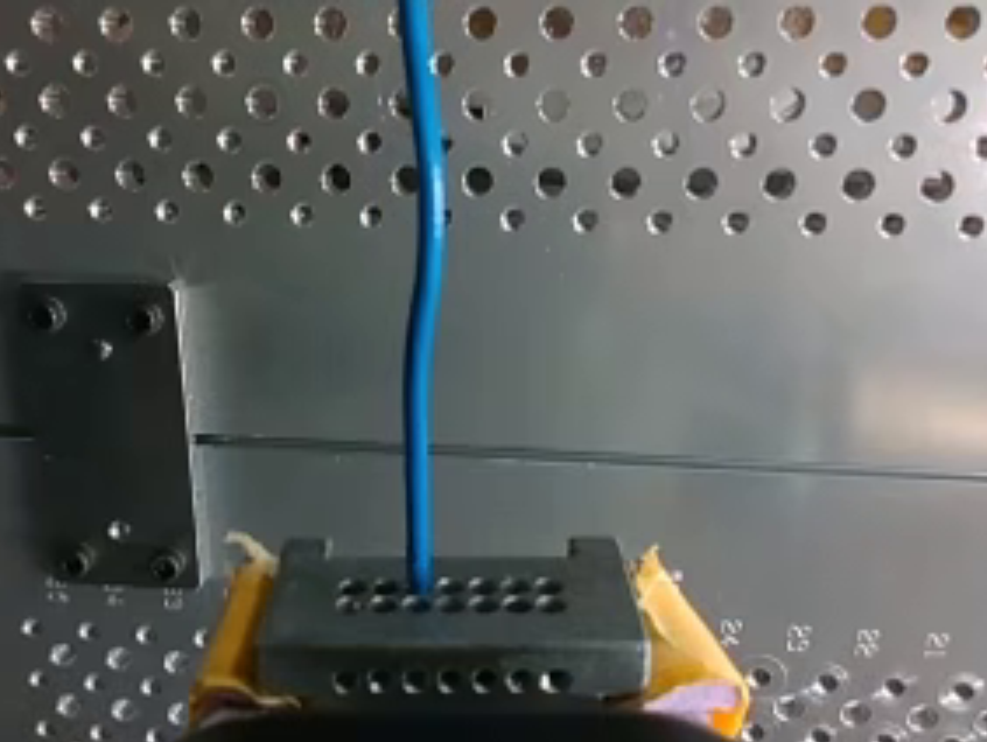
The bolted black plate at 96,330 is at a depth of 31.6 cm.
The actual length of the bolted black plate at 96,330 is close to 9.8 cm.
